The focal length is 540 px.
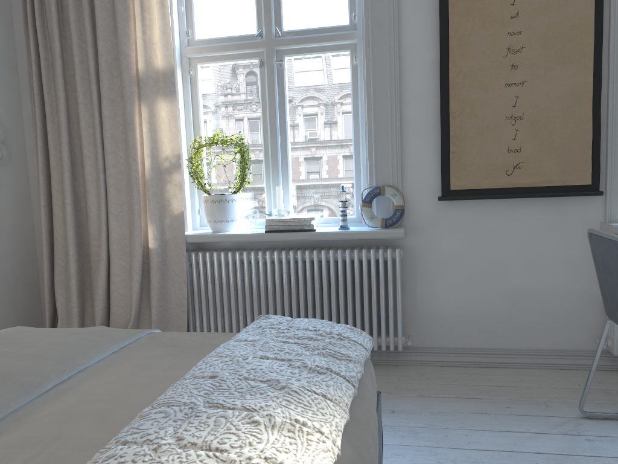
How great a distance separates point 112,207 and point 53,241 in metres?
0.45

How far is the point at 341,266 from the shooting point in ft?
9.26

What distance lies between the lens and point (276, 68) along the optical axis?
299 centimetres

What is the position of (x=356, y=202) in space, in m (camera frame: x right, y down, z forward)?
(0.27, -0.22, 3.01)

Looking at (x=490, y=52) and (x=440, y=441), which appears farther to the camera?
(x=490, y=52)

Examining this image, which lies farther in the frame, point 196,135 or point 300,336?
point 196,135

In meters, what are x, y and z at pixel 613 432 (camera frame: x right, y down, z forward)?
(1.18, 0.74, 2.08)

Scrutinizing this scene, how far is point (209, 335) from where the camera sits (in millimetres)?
1741

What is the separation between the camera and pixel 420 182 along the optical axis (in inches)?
112

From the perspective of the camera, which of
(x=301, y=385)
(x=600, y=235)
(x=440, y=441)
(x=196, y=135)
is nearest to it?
(x=301, y=385)

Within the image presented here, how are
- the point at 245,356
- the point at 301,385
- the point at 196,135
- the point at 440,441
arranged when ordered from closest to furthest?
the point at 301,385, the point at 245,356, the point at 440,441, the point at 196,135

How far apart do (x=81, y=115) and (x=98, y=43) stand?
39 centimetres

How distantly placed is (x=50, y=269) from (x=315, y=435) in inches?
99.1

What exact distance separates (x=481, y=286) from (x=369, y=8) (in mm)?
1561

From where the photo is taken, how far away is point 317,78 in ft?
9.83

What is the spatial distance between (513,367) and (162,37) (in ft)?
8.22

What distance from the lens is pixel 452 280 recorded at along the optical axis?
286cm

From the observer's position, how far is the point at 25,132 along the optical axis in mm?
3247

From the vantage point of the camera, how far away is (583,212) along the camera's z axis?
270 centimetres

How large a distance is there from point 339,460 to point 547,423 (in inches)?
60.3

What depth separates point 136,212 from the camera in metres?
2.84

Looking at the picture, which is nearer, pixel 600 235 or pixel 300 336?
pixel 300 336

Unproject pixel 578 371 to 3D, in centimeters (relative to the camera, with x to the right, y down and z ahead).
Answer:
(137, 66, 271)
